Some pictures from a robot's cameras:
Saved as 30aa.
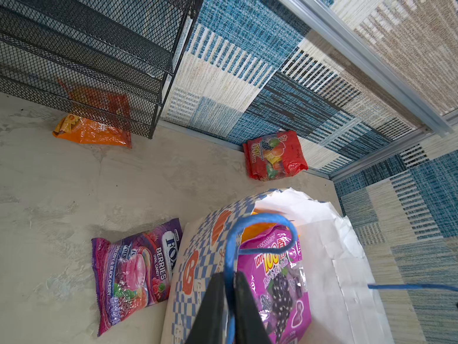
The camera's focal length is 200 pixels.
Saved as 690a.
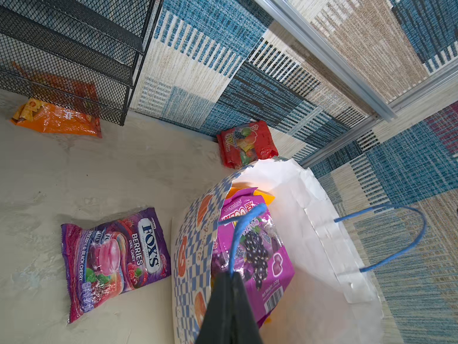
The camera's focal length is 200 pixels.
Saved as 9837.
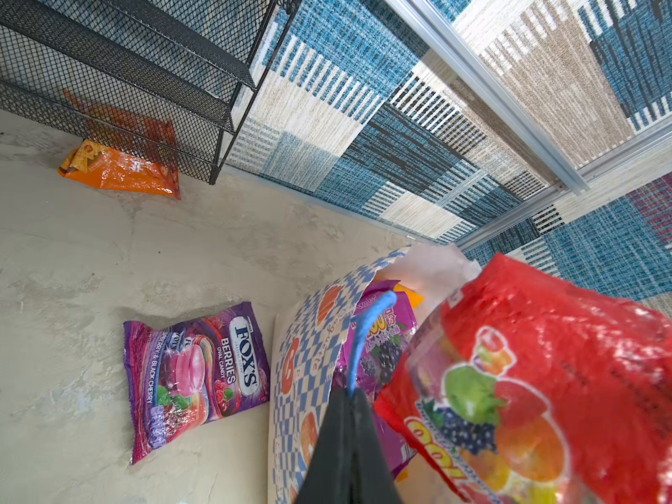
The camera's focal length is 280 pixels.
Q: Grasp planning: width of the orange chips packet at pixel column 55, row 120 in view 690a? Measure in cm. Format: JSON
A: {"answer_cm": 5.2}
